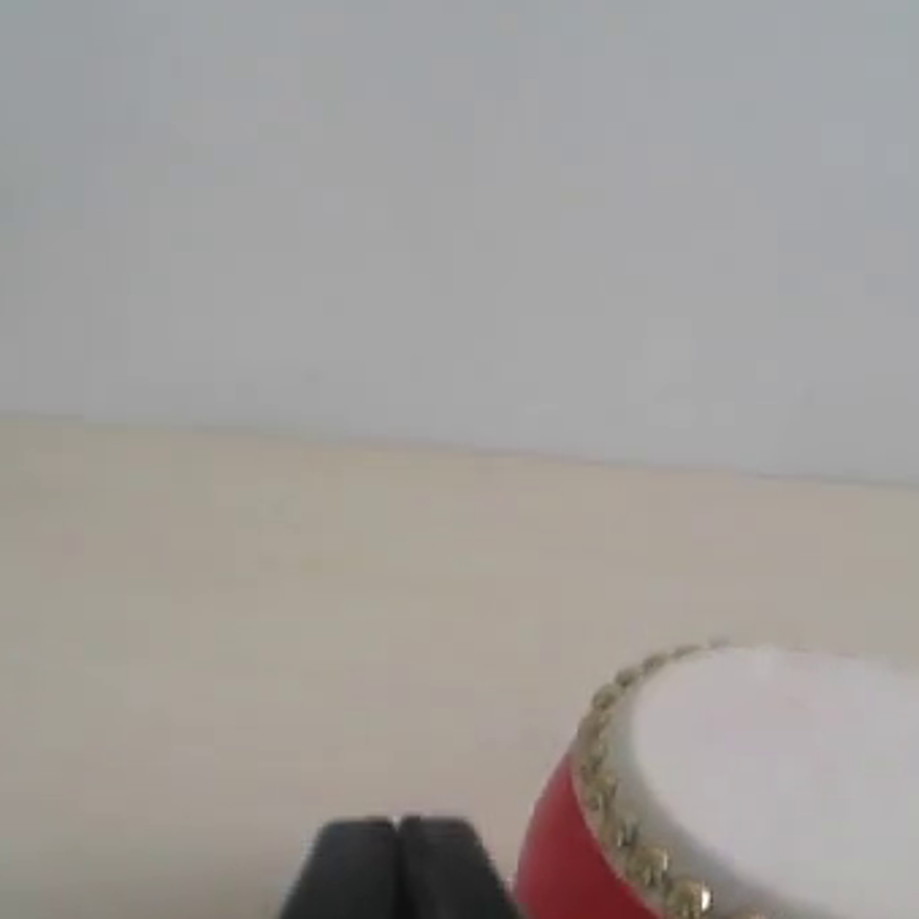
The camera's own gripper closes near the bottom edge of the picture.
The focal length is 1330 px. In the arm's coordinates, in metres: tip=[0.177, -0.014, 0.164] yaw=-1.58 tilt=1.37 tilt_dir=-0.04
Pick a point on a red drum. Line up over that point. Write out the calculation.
Red drum: at (830, 885)
Spot straight below the gripper: below the picture
Error right in the picture ≈ 0.095 m
Error up in the picture ≈ 0.101 m
Picture right, in the arm's axes = (cos(yaw), sin(yaw)) = (cos(-1.58), sin(-1.58)) = (-0.009, -1.000)
Picture up, in the arm's axes = (-sin(yaw), cos(yaw)) = (1.000, -0.009)
Move = error right × picture right + error up × picture up = 0.095 × (-0.009, -1.000) + 0.101 × (1.000, -0.009) = (0.100, -0.096) m
New position = tip + move = (0.177, -0.014) + (0.100, -0.096) = (0.277, -0.110) m
Length of the move = √(0.100² + (-0.096)²) = 0.139 m
Lined up before moving (within 0.02 m)? 0.139 ≥ 0.02, so no
